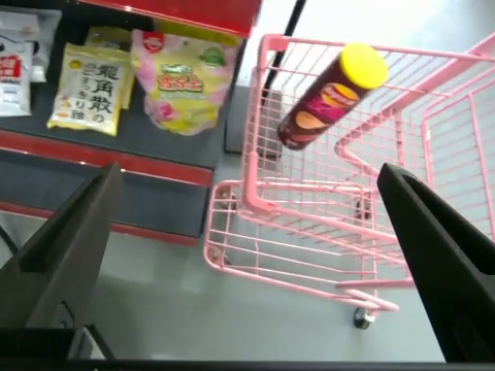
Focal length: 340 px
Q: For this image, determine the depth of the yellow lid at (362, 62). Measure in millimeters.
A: That's 434 mm.
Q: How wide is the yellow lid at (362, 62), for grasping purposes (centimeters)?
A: Approximately 6.8 cm.
